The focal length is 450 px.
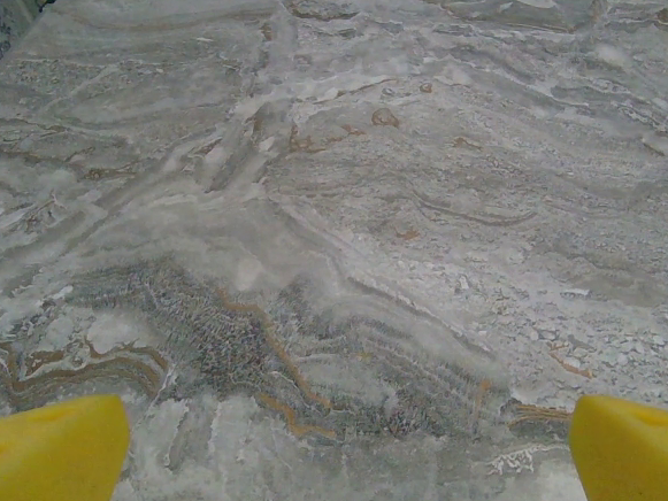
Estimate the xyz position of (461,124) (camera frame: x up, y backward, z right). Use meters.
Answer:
(0.063, -0.224, 0.064)

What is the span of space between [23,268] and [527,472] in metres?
0.202

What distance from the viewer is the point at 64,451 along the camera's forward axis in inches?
2.99

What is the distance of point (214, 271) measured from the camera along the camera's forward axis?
0.180 m

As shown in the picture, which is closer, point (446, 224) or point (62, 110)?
point (446, 224)

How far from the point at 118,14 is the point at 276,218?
228mm

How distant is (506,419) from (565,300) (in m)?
0.052

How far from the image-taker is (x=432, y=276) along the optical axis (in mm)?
173

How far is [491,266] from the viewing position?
0.571 feet

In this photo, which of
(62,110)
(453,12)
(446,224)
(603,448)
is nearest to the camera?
(603,448)

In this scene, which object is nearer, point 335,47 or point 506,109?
point 506,109

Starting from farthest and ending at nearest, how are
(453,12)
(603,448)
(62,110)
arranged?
(453,12) > (62,110) > (603,448)

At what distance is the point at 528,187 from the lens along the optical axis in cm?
19.7

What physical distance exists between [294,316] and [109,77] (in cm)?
19.9

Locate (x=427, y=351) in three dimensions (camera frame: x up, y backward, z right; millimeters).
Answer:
(-35, -155, 32)

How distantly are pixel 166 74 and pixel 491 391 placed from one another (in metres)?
0.243

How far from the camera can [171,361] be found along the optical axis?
158 millimetres

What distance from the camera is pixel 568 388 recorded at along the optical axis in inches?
5.69

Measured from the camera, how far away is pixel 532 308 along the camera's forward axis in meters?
0.162

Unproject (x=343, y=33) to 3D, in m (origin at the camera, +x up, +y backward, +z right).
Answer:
(0.135, -0.280, 0.006)

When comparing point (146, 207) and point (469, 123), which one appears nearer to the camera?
point (146, 207)

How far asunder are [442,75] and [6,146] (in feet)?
0.768

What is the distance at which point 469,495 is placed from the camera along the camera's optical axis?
12.8 cm
